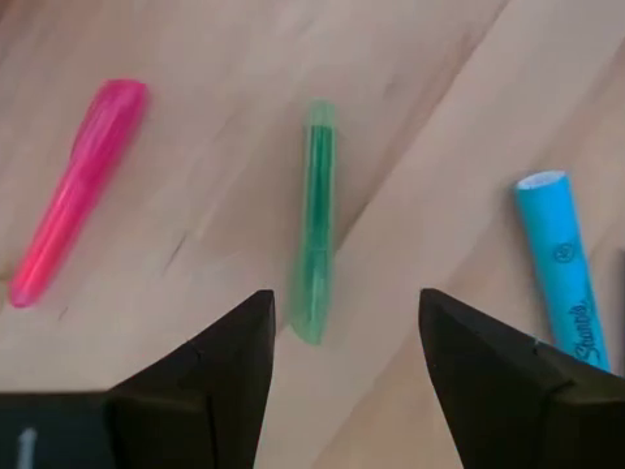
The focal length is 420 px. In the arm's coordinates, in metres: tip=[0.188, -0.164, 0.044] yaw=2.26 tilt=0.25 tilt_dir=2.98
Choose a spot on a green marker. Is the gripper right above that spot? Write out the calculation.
Green marker: at (318, 218)
Where the gripper would land: (312, 262)
Error right in the image ≈ 0.002 m
Error up in the image ≈ 0.017 m
Image right, in the arm's axes = (cos(yaw), sin(yaw)) = (cos(2.26), sin(2.26)) = (-0.636, 0.772)
Image up, in the arm's axes = (-sin(yaw), cos(yaw)) = (-0.772, -0.636)
Move = error right * image right + error up * image up = 0.002 * (-0.636, 0.772) + 0.017 * (-0.772, -0.636) = (-0.014, -0.009) m
Goal = tip + move = (0.188, -0.164) + (-0.014, -0.009) = (0.174, -0.173) m
Distance to move = sqrt((-0.014)^2 + (-0.009)^2) = 0.017 m
Lined up (within 0.02 m)? 0.017 < 0.02, so yes
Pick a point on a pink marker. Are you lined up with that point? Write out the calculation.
Pink marker: at (77, 189)
Where the gripper would land: (312, 262)
Error right in the image ≈ -0.082 m
Error up in the image ≈ 0.030 m
Image right, in the arm's axes = (cos(yaw), sin(yaw)) = (cos(2.26), sin(2.26)) = (-0.636, 0.772)
Image up, in the arm's axes = (-sin(yaw), cos(yaw)) = (-0.772, -0.636)
Move = error right * image right + error up * image up = -0.082 * (-0.636, 0.772) + 0.030 * (-0.772, -0.636) = (0.029, -0.082) m
Goal = tip + move = (0.188, -0.164) + (0.029, -0.082) = (0.217, -0.246) m
Distance to move = sqrt(0.029^2 + (-0.082)^2) = 0.087 m
Lined up (within 0.02 m)? 0.087 >= 0.02, so no
